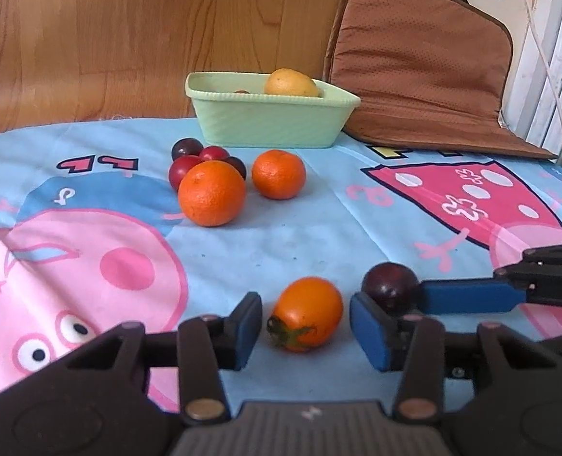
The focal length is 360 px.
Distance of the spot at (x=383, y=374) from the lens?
In camera coordinates, the spot at (x=383, y=374) has a depth of 14.4 cm.
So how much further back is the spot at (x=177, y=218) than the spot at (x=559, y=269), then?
The distance from the camera to the spot at (x=177, y=218) exceeds that to the spot at (x=559, y=269) by 8.9 cm.
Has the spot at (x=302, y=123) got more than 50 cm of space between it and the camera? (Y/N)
N
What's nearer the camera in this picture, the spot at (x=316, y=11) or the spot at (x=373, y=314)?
In this photo, of the spot at (x=316, y=11) and the spot at (x=373, y=314), the one closer to the camera is the spot at (x=373, y=314).
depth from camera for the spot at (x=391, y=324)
The estimated depth of the spot at (x=391, y=324) from the camera is 10.8 cm.
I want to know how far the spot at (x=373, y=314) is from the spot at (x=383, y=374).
The distance separating the spot at (x=373, y=314) and the spot at (x=383, y=374) is roughly 4.5 cm.
